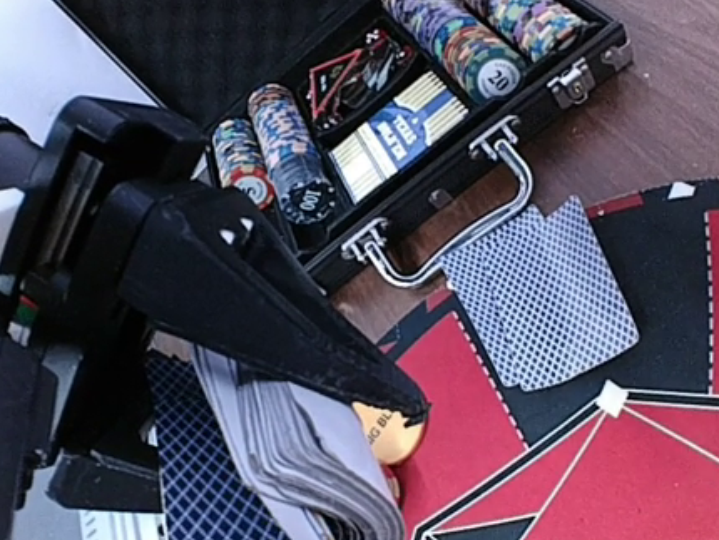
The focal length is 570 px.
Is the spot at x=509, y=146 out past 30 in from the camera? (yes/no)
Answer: no
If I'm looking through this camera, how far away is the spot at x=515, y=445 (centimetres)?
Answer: approx. 25.0 cm
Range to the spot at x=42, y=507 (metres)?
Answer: approx. 0.486 m
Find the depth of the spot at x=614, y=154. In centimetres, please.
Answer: approx. 28.1 cm
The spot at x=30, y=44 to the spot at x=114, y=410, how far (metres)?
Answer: approx. 0.491 m
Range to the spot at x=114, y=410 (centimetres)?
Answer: approx. 12.7 cm
